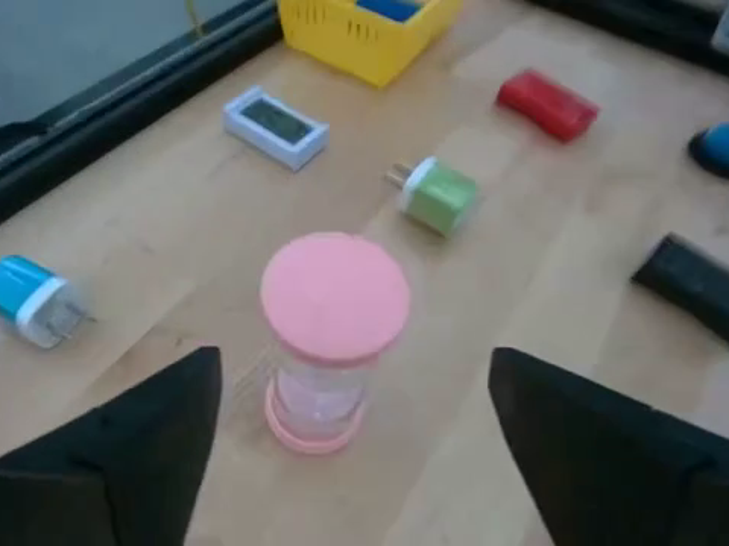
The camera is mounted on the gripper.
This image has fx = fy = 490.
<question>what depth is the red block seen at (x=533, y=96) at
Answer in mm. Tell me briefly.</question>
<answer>It's about 345mm away.</answer>
